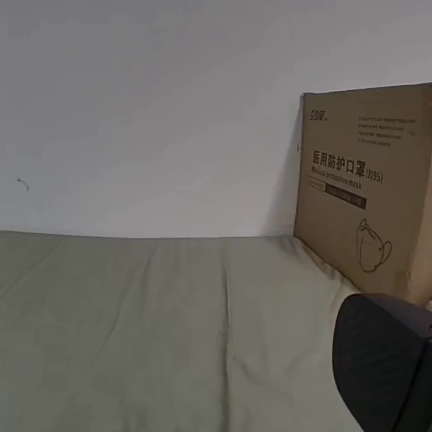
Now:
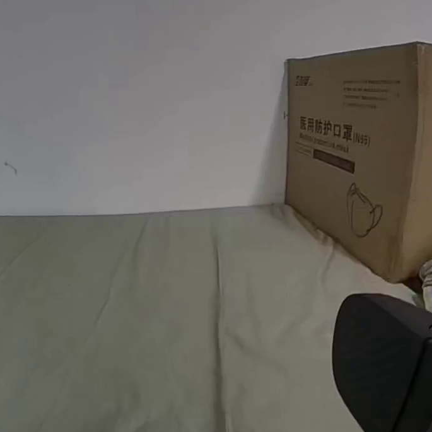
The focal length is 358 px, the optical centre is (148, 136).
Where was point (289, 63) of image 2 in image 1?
[305, 97]
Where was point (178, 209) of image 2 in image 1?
[187, 236]
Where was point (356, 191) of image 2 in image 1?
[366, 227]
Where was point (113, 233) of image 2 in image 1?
[122, 256]
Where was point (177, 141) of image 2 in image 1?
[191, 169]
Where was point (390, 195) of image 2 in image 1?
[400, 231]
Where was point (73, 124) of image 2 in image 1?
[88, 145]
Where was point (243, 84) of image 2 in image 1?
[258, 116]
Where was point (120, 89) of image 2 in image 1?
[138, 114]
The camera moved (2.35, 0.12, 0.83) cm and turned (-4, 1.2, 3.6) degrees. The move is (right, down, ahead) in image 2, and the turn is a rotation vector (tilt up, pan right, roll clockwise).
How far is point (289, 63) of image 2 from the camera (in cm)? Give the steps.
Match in image 1: (305, 97)
Lens distortion: too large to triangulate
Depth by eye ≈ 112.2 cm
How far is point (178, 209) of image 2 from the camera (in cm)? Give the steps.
Match in image 1: (187, 236)
Lens distortion: small
Without the rotation = (187, 236) rotated by (4, -1.2, -3.6) degrees = (184, 207)
Disparity in x = 184 - 178 = 6 px, too small to triangulate
Depth by eye ≈ 116.3 cm
